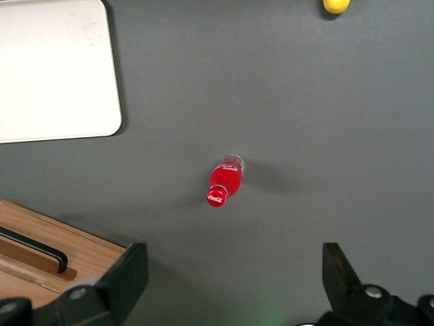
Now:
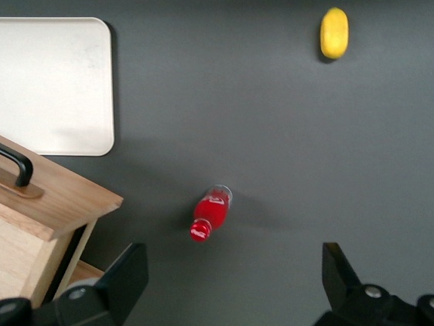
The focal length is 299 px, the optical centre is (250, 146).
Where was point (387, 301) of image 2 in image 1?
on the gripper
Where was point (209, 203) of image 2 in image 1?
[223, 170]
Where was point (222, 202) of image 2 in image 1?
[235, 169]
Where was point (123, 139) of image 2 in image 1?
[130, 117]
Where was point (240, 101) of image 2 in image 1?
[245, 67]
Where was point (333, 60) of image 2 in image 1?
[337, 15]
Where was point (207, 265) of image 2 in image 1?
[226, 233]
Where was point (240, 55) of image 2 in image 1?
[240, 19]
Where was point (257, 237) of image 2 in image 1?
[272, 202]
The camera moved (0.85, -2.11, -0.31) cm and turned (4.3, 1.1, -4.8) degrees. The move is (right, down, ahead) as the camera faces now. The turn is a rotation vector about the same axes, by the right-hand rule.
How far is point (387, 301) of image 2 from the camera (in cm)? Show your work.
Match in image 1: it moves with the camera, so can't triangulate
Estimated depth ≈ 9.1 cm
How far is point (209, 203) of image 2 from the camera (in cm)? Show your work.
Match in image 1: (223, 170)
Lens distortion: small
With the camera's turn undone = (223, 170) rotated by (-4.3, -1.1, 4.8) degrees = (214, 190)
Disparity in y = 190 − 203 = -13 px
Pixels from centre = 190 − 146 = 44 px
Depth = (focal length × move down − pixels from centre × move ahead) / disparity = (299 × (-2.11) − 44 × (-0.31)) / (-13) = (-630.89 − (-13.64)) / (-13) = -617.25 / (-13) = 47.5 cm
